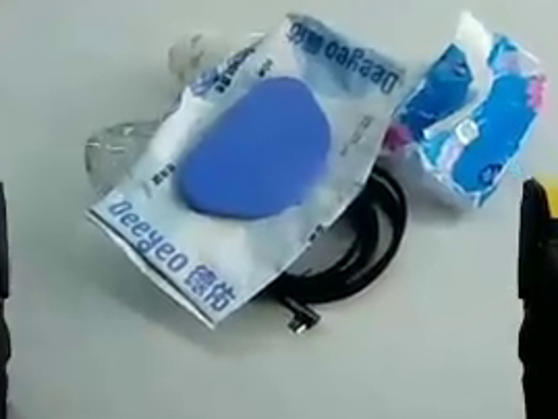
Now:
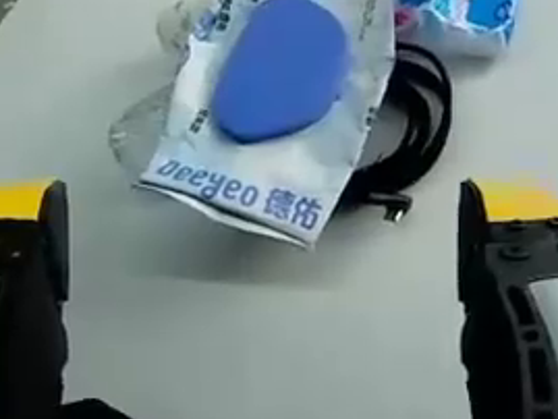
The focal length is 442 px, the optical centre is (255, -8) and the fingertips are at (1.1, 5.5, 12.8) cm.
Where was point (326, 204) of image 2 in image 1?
[240, 296]
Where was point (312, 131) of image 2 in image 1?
[260, 225]
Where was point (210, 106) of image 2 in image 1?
[179, 164]
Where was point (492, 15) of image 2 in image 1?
[477, 175]
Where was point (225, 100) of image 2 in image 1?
[194, 164]
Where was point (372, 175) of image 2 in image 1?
[296, 283]
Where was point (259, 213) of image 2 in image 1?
[180, 281]
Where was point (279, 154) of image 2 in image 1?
[221, 234]
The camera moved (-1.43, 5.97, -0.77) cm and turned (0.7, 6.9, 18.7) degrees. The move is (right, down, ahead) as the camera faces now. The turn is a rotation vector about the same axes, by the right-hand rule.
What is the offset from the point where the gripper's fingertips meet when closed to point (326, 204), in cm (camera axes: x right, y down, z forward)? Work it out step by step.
In image 1: (240, 296)
Lens distortion: too large to triangulate
Depth by eye ≈ 21.9 cm
Right of the camera ≈ 3.9 cm
Down from the camera ≈ 11.5 cm
From the fingertips = (right, down, depth) − fingertips = (3.9, 11.5, 21.9) − (1.1, 5.5, 12.8) = (2.8, 6.0, 9.1) cm
Would closing now pinch that exact spot? no
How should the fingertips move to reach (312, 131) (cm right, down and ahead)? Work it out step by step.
In image 1: (260, 225)
Lens distortion: too large to triangulate
Depth by eye ≈ 25.4 cm
Right of the camera ≈ 3.4 cm
Down from the camera ≈ 8.3 cm
From the fingertips = (right, down, depth) − fingertips = (3.4, 8.3, 25.4) − (1.1, 5.5, 12.8) = (2.3, 2.8, 12.6) cm
Would closing now pinch that exact spot? no
